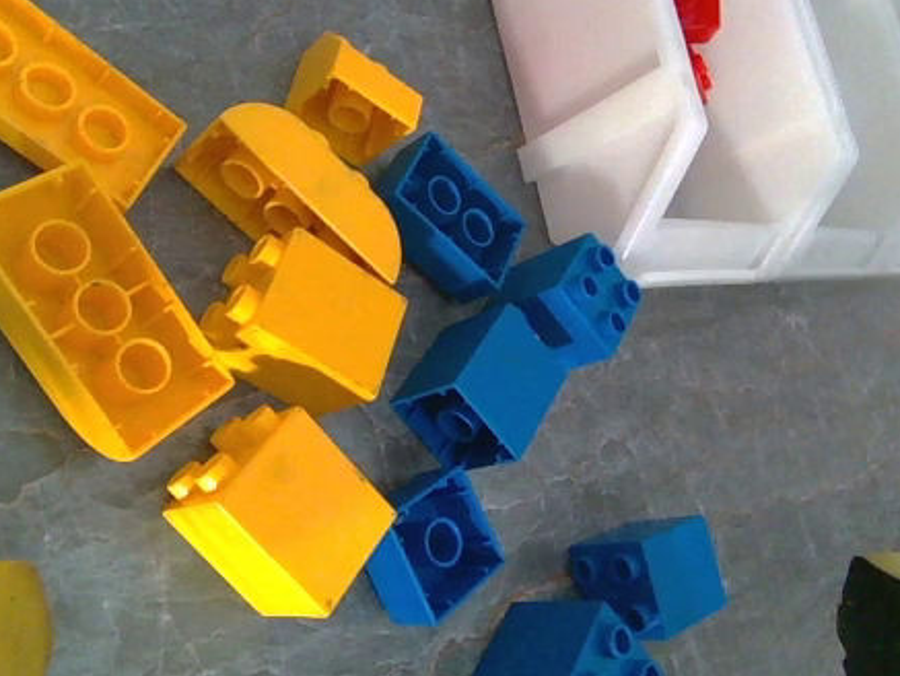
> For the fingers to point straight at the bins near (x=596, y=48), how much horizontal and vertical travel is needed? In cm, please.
right by 5.7 cm / up by 2.5 cm
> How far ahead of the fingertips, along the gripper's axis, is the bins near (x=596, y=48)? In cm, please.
24.1 cm
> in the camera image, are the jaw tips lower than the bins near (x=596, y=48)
yes
